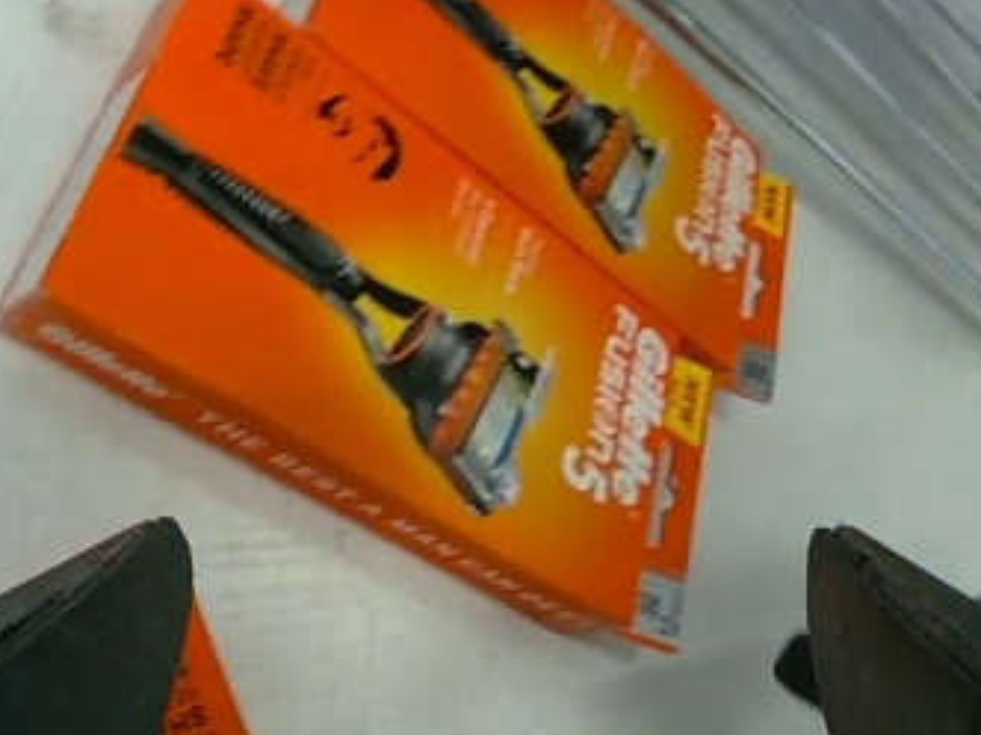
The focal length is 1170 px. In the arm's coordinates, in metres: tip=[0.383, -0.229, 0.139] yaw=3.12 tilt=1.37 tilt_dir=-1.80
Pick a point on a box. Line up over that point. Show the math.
Box: pixel (267, 258)
Where the gripper would land: (77, 666)
Gap right in the image: about 0.015 m
Gap up in the image: about 0.088 m
Image right, in the arm's axes = (cos(yaw), sin(yaw)) = (cos(3.12), sin(3.12)) = (-1.000, 0.022)
Image up, in the arm's axes = (-sin(yaw), cos(yaw)) = (-0.022, -1.000)
Move = gap right * image right + gap up * image up = 0.015 * (-1.000, 0.022) + 0.088 * (-0.022, -1.000) = (-0.017, -0.088) m
Goal = tip + move = (0.383, -0.229) + (-0.017, -0.088) = (0.366, -0.317) m
Length of the move = sqrt((-0.017)^2 + (-0.088)^2) = 0.090 m
Lined up before moving (within 0.02 m)? 0.090 >= 0.02, so no
